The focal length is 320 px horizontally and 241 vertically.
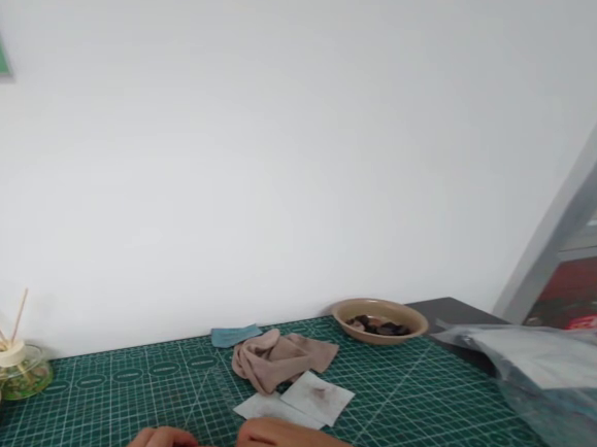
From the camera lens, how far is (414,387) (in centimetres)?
39.0

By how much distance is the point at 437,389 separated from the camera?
15.51 inches

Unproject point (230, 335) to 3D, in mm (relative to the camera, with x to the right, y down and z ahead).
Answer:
(-92, 216, 439)

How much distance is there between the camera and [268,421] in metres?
0.252

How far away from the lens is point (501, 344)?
45.5 cm

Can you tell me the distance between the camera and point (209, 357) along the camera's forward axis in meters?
0.391

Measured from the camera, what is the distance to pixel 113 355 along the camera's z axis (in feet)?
1.190

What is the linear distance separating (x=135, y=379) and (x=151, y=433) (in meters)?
0.125

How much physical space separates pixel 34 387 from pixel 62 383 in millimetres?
32

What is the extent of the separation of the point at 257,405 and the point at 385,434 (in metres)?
0.123

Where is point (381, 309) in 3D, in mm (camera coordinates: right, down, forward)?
(111, 164, 498)

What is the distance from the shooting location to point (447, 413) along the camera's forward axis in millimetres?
357

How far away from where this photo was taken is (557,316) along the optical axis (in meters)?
1.025

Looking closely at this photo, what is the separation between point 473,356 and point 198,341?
35.0 cm

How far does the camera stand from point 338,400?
0.347 metres

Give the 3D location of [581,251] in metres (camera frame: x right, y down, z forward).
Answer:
(0.448, 0.079, 0.736)

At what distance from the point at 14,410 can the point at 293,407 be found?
0.318 m

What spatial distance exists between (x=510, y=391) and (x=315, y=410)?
204mm
